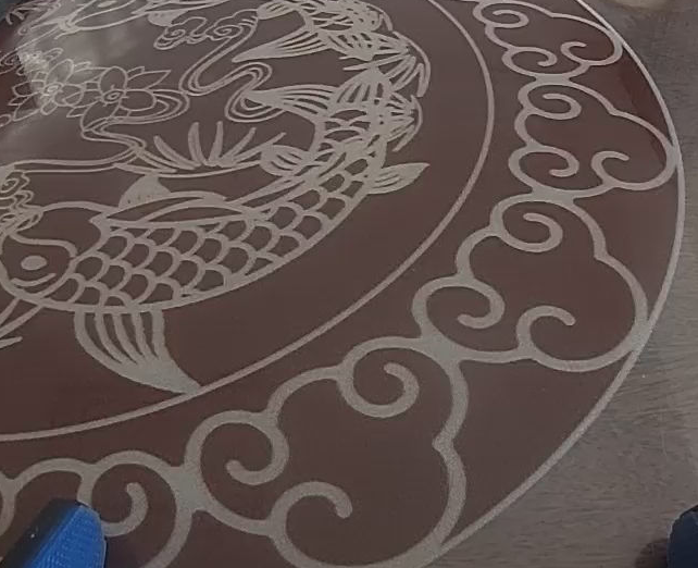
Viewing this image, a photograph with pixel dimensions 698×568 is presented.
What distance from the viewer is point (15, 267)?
0.161 metres

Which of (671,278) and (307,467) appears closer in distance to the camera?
(307,467)

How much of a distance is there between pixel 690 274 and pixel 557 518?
0.245 feet

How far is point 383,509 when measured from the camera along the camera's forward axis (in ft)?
0.394

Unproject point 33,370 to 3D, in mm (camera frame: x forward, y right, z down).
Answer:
(141, -73, 19)

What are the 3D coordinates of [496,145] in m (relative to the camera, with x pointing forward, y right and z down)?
(0.182, 0.041, -0.039)

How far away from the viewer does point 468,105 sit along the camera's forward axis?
19.4cm

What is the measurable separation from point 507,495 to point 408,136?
0.105m

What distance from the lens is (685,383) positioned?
13.3cm

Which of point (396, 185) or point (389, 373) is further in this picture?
point (396, 185)

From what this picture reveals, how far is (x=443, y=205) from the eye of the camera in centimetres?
16.8

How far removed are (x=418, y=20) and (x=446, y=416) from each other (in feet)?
0.505

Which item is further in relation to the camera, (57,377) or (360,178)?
(360,178)

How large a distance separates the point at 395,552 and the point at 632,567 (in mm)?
45

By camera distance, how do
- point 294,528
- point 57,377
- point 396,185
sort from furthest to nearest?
1. point 396,185
2. point 57,377
3. point 294,528

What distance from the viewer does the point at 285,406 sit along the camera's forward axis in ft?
0.441

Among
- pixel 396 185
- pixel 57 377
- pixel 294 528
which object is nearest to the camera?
pixel 294 528

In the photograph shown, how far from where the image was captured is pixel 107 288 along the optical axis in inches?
6.10

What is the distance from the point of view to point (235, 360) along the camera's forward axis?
0.141 m

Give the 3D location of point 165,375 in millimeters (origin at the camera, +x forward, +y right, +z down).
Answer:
(139, -39, 19)

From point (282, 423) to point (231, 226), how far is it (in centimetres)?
5.6

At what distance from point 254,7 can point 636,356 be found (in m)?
0.184

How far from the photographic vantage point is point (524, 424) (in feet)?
0.425
